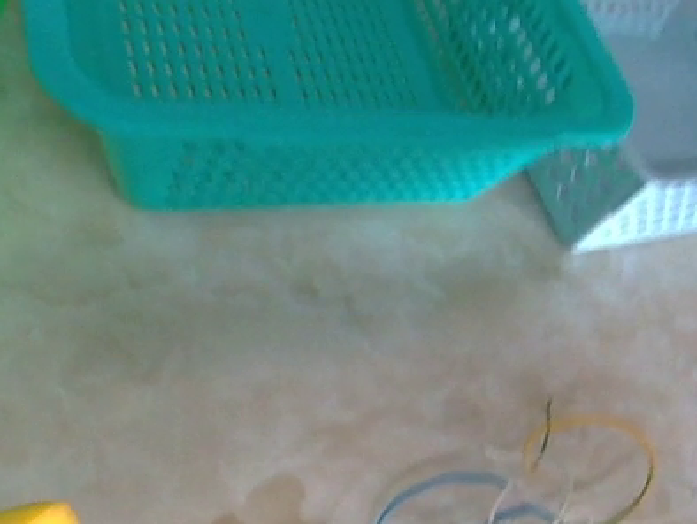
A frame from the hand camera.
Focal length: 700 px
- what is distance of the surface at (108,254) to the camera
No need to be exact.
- 32 centimetres
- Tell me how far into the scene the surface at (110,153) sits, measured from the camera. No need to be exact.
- 29 centimetres
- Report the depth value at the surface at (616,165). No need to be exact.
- 36 centimetres
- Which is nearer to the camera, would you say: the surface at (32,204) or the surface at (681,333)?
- The surface at (32,204)
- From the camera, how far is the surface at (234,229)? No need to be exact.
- 35 centimetres
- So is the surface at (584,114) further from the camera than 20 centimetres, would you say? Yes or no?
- Yes
